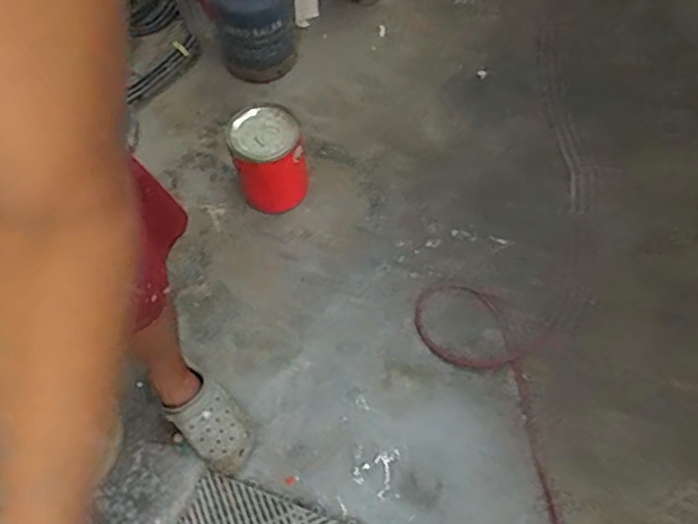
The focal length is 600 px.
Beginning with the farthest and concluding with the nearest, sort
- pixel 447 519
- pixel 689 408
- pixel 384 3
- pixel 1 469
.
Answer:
pixel 384 3 → pixel 689 408 → pixel 447 519 → pixel 1 469

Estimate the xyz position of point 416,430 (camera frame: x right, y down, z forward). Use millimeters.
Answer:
(136, 341, 1216)

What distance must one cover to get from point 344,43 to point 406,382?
3.273 ft

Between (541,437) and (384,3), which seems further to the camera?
(384,3)

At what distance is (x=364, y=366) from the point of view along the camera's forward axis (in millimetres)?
1294

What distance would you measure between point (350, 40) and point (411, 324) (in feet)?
2.883

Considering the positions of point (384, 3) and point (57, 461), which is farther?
point (384, 3)

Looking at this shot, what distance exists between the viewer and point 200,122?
1528mm

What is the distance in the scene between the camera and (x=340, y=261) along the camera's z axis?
1406 mm

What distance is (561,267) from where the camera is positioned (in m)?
1.362

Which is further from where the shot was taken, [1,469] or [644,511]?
[644,511]

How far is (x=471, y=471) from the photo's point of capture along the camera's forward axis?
118.3 centimetres

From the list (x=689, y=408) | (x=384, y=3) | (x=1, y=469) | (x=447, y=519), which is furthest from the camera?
(x=384, y=3)

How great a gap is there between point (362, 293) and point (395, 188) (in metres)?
0.300

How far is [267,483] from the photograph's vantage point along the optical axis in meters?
1.180

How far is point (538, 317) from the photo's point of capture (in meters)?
1.313

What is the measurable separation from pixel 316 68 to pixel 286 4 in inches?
7.17

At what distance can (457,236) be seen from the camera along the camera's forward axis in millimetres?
1427

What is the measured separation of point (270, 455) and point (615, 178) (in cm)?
99.1

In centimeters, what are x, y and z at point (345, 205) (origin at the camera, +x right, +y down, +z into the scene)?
(-0.9, -13.9, 149.0)

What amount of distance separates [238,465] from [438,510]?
15.56 inches

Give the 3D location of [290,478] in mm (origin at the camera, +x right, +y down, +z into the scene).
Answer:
(-116, 428, 1186)

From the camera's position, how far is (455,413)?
122.4cm
